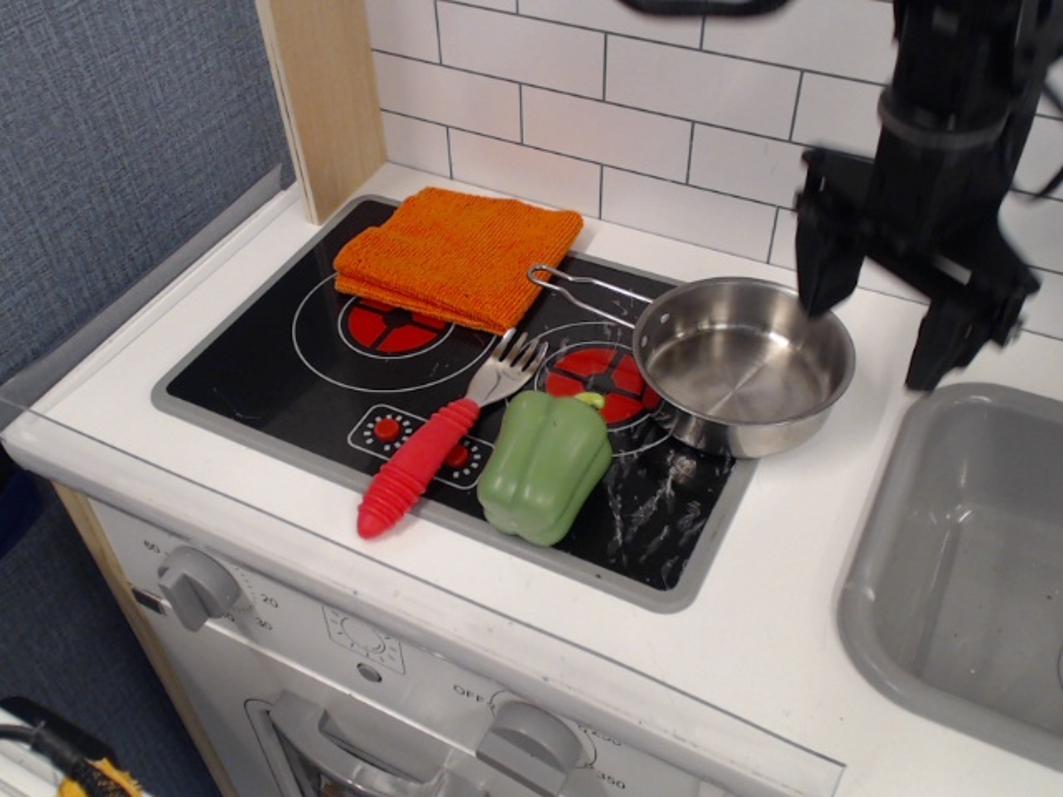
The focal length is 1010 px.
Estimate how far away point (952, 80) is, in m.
0.310
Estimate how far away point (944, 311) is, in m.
0.356
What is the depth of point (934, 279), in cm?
36.7
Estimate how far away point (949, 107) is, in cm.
31.6
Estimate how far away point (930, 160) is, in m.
0.332
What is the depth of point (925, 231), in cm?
35.1
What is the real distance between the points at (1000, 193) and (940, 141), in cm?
6.3
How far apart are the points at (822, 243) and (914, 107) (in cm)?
7.5
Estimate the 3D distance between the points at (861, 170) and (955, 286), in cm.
5.7
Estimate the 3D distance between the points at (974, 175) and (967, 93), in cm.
4.3
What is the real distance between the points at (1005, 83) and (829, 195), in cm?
8.8
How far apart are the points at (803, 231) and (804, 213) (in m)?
0.008
